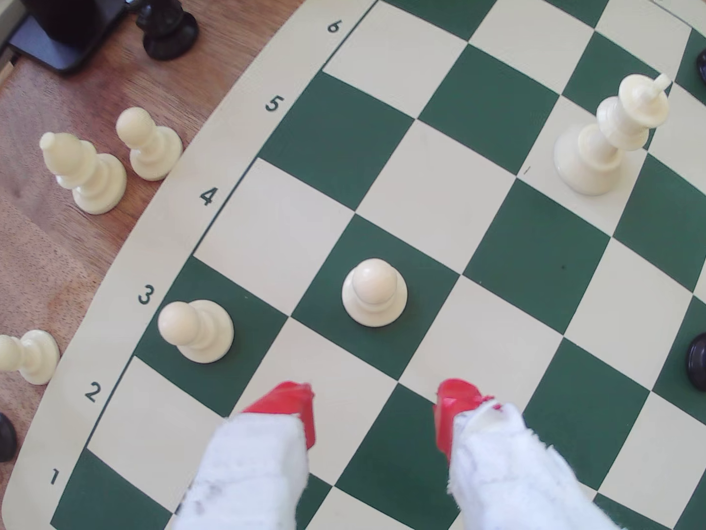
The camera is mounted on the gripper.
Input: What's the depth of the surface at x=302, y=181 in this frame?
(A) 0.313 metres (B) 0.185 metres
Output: (B)
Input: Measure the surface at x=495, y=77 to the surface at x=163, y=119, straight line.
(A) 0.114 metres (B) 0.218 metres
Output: (A)
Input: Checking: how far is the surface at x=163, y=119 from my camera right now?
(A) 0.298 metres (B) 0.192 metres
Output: (B)
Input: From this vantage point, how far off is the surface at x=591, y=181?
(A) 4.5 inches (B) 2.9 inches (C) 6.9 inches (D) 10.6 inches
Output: (C)
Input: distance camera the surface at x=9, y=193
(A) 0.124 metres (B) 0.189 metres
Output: (B)
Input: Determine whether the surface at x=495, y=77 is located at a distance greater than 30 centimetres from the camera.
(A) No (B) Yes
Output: (A)
